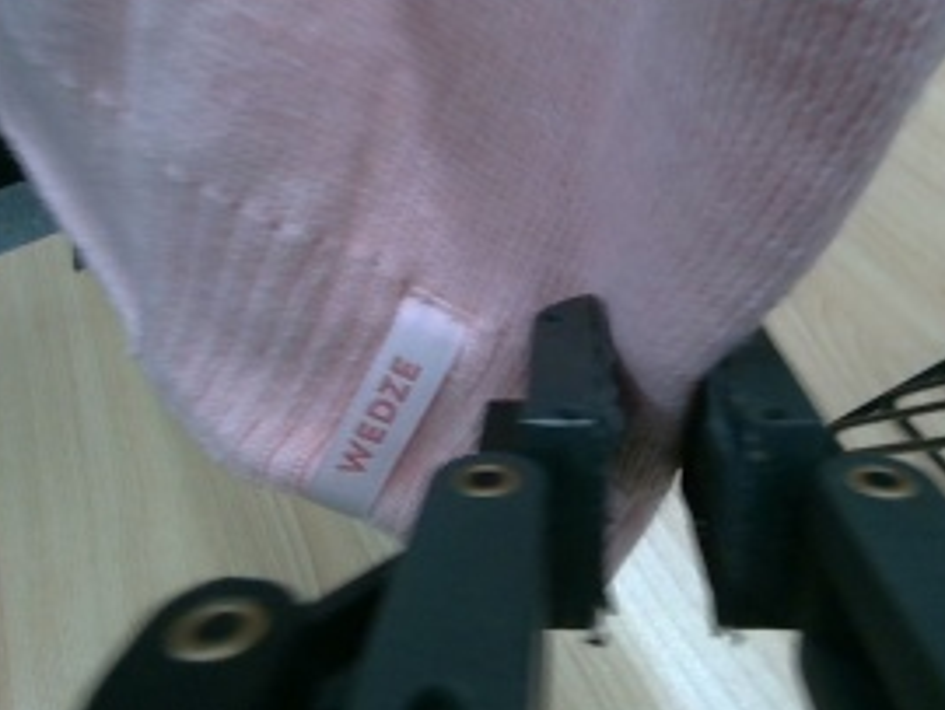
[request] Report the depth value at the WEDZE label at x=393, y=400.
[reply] Maybe 13.8 cm.
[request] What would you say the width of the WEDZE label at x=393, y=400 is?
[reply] It's about 1.2 cm across.
